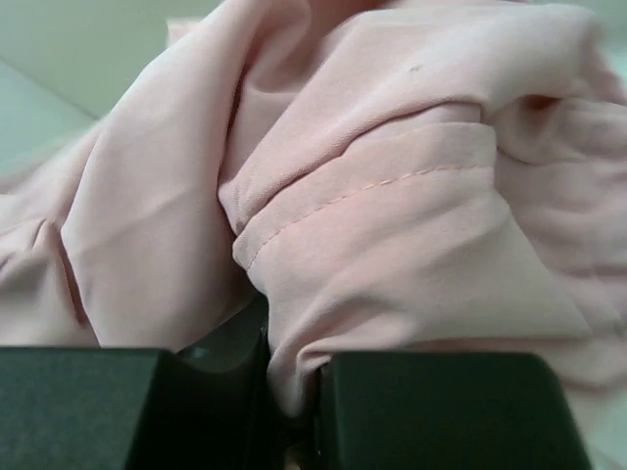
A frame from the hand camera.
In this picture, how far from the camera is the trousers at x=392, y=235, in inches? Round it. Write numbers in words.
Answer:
three inches
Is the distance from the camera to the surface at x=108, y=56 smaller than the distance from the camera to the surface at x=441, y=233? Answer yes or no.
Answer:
no
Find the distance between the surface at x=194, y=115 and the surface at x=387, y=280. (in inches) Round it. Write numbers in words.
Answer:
three inches
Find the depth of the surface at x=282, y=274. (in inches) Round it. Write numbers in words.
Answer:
three inches
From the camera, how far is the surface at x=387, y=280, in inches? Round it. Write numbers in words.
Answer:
three inches
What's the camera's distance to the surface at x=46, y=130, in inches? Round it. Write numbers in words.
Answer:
twenty-five inches
